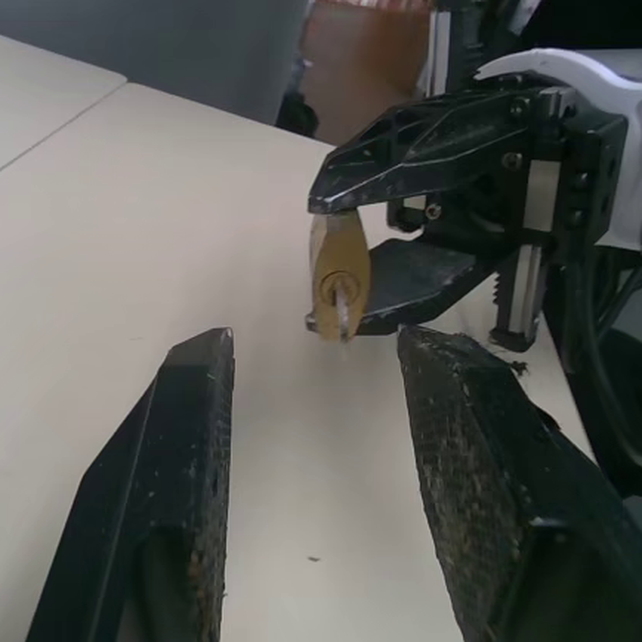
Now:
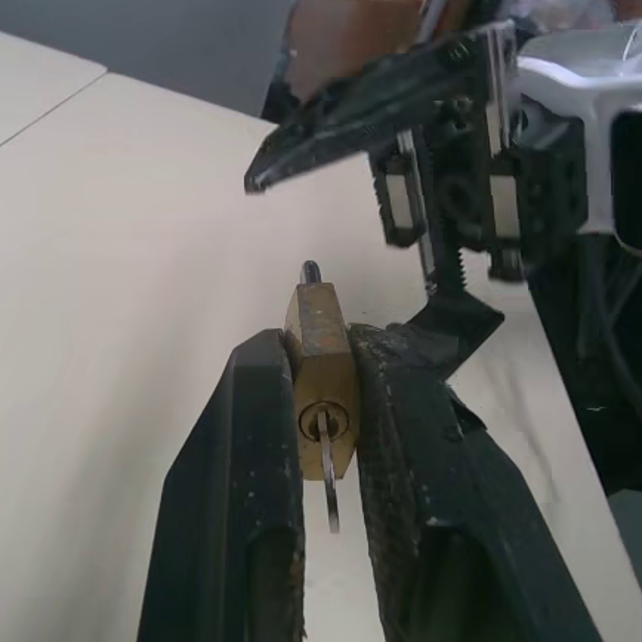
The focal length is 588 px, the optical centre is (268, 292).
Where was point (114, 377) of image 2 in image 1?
[130, 367]
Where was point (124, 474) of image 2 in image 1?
hidden
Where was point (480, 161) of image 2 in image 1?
moved
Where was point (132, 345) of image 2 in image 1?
[147, 337]
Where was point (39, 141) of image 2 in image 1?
[61, 147]
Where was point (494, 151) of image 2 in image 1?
moved
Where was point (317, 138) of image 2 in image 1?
moved
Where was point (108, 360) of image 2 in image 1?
[125, 350]
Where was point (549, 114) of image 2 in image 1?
moved
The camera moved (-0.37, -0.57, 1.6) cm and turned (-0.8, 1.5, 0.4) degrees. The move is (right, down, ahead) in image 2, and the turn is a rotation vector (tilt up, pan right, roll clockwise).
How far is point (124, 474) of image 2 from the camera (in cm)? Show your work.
In image 1: hidden, so can't triangulate
Depth ≈ 21.7 cm
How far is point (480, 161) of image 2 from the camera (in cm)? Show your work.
In image 1: it moved, so can't triangulate
Depth ≈ 15.9 cm
